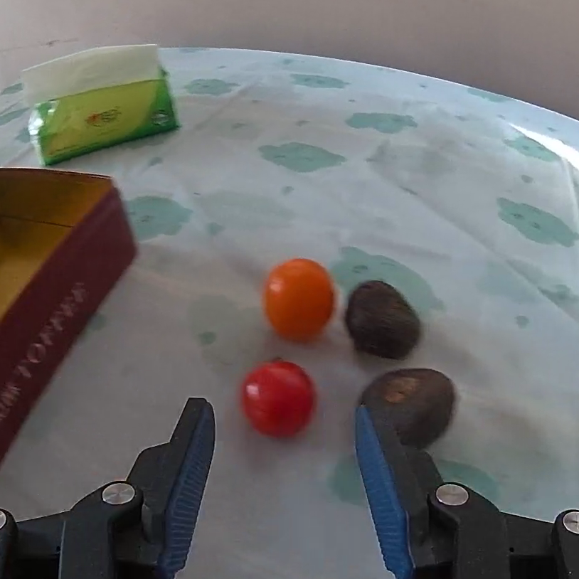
What is the distance between the camera and the orange tomato at (299, 299)? 7.6 inches
which is deeper the small red tomato at (279, 397) or the green tissue pack The green tissue pack
Does the orange tomato at (299, 299) fit in 0.54 inches of space side to side? No
